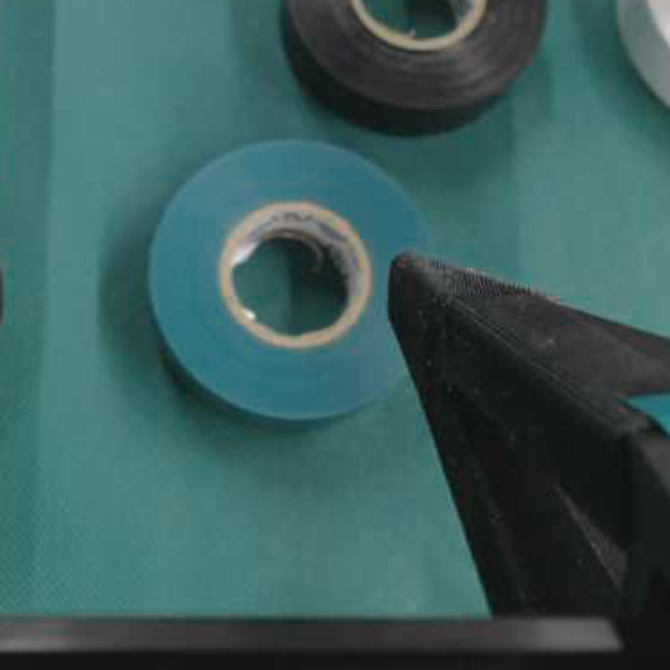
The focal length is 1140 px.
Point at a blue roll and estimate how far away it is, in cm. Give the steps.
Pixel: (317, 194)
Edge pixels: (258, 413), (309, 142)
Span in pixels = √((309 − 258)² + (413 − 142)²) = 276 px
True span ≈ 7.1 cm
Depth = focal length × true span ÷ span in pixels = 1140 × 7.1 ÷ 276 = 29.3 cm
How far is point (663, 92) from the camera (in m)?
0.314
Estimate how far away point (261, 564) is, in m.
0.272
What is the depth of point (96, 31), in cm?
31.7
